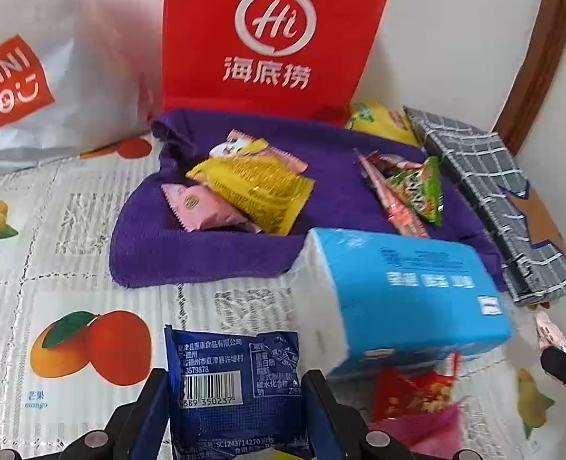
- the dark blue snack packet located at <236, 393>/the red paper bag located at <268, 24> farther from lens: red paper bag
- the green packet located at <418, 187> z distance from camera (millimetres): 326
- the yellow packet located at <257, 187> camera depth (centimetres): 20.7
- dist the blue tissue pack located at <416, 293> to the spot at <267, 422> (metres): 0.125
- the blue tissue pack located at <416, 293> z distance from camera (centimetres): 18.1
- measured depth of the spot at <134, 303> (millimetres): 193
